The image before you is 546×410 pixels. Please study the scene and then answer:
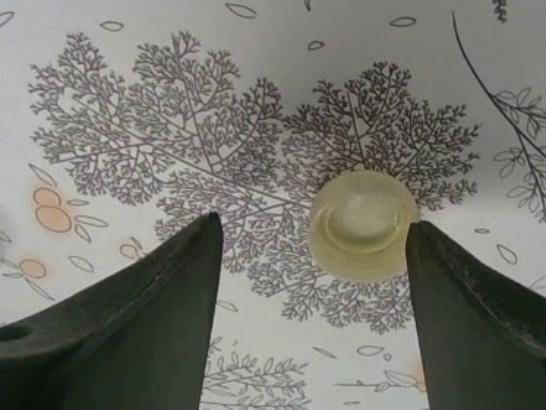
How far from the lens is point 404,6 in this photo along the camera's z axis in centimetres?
12.7

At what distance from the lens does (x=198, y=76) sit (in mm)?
146

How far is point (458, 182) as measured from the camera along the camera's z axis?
15.1cm

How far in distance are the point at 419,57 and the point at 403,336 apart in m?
0.094

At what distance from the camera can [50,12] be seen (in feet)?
0.469

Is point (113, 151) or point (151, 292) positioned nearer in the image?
point (151, 292)

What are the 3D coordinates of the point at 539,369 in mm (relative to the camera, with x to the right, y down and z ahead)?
(28, 17, 59)

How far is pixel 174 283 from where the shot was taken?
105 mm

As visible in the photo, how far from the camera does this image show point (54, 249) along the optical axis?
189mm

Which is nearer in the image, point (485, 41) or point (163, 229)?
point (485, 41)

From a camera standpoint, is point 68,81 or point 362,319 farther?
point 362,319

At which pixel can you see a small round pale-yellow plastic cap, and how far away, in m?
(363, 224), 0.155 m

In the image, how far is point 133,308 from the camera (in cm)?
9.0

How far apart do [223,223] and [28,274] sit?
2.86 inches

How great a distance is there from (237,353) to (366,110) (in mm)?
102

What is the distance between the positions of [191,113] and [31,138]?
0.048m

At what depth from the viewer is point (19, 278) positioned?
0.654ft

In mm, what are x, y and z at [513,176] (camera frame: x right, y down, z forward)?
(63, -7, 147)
